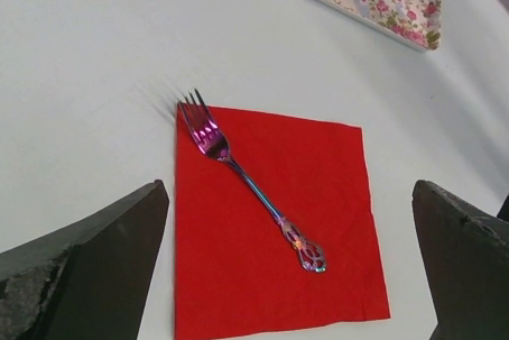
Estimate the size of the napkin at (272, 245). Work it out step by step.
Physical size ≈ 20.2 cm
Edge pixels: (256, 111), (283, 331)
Size in pixels = √((283 − 256)² + (331 − 111)²) = 222 px
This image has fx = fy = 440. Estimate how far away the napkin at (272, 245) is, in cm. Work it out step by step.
Depth = focal length × physical size / size in pixels = 440 × 20.2 / 222 = 40.0 cm
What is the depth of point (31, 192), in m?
0.320
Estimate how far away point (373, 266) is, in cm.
43.3
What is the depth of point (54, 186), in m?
0.328
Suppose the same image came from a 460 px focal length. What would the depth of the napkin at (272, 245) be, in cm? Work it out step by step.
Depth = focal length × physical size / size in pixels = 460 × 20.2 / 222 = 41.9 cm
